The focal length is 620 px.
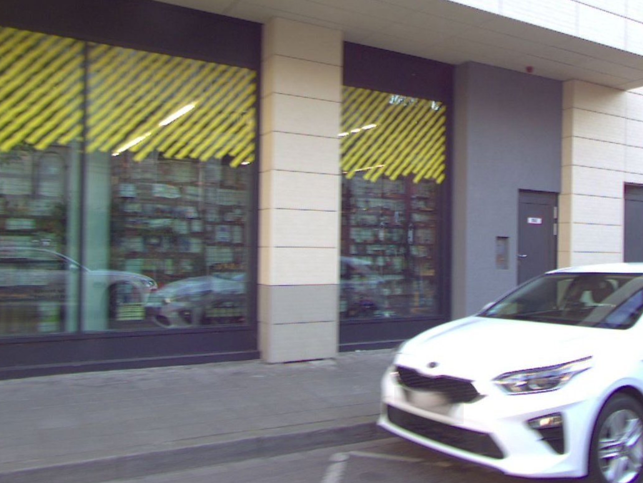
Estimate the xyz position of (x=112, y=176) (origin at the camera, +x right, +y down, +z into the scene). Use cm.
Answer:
(-1256, -377, 3742)

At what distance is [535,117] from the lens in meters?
9.28

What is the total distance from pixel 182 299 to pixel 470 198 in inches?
186

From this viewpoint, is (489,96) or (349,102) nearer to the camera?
(349,102)

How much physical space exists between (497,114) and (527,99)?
2.30 feet

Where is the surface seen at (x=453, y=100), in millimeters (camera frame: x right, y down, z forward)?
(1889, -1935, 8751)

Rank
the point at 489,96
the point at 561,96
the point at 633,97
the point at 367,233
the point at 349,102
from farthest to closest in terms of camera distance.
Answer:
the point at 367,233 > the point at 633,97 > the point at 561,96 > the point at 489,96 > the point at 349,102

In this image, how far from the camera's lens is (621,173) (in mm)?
9986

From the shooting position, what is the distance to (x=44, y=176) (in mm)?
37016

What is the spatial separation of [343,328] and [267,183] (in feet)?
6.87

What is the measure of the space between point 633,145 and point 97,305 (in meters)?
10.5

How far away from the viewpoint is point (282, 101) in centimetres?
709

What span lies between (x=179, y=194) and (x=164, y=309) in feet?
99.2

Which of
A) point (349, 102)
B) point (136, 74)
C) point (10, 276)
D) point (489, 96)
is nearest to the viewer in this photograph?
point (136, 74)

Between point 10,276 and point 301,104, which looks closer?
point 301,104

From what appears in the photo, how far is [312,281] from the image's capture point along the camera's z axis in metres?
7.35

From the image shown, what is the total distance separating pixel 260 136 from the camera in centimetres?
727

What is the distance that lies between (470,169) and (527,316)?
431 cm

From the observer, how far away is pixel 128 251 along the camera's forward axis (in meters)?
18.5

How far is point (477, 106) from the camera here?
28.6 feet

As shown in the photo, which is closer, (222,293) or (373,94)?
(373,94)

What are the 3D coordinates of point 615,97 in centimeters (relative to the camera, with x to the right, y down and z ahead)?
(477, -224, 986)

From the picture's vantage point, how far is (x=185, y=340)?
698 cm
